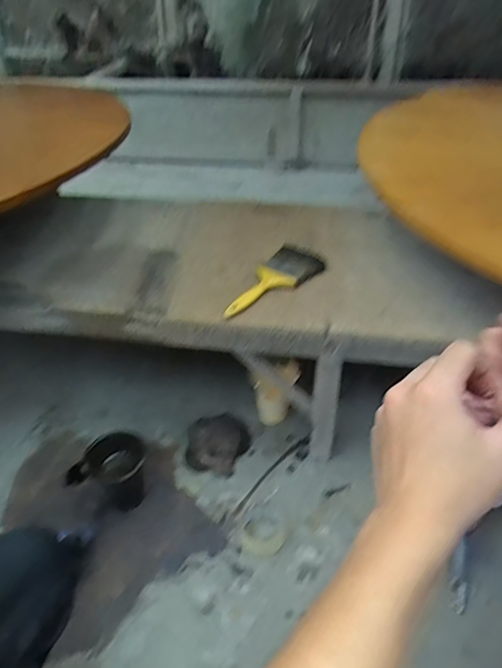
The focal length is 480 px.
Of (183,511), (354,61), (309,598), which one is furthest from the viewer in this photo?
(354,61)

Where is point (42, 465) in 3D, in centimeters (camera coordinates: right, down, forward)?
(-45.7, 28.8, 105.5)

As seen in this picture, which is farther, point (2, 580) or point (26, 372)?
point (26, 372)

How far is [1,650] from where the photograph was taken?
521 mm

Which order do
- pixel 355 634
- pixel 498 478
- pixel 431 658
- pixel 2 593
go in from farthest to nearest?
pixel 431 658 > pixel 2 593 > pixel 498 478 > pixel 355 634

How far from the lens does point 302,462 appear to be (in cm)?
103.8

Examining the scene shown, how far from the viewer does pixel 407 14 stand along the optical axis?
7.179 feet

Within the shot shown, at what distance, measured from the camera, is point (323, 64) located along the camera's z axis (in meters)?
2.463

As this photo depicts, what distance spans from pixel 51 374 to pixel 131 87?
164.0 centimetres

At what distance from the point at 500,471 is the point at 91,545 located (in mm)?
799

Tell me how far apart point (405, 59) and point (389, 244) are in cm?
184.7

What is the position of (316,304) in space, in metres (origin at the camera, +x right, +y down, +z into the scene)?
(0.118, -0.053, 0.866)

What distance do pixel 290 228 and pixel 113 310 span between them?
0.492 meters

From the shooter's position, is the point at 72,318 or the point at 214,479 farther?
the point at 214,479

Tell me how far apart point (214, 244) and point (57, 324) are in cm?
35.9

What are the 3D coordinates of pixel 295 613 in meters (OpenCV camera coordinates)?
(0.075, 0.468, 0.807)

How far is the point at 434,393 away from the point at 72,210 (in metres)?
1.110

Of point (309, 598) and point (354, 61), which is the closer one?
point (309, 598)

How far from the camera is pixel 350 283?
880 mm

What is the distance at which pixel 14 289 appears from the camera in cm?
90.9

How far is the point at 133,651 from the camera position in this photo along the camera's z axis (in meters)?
0.780

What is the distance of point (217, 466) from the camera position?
1.012m

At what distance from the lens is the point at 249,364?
2.958ft
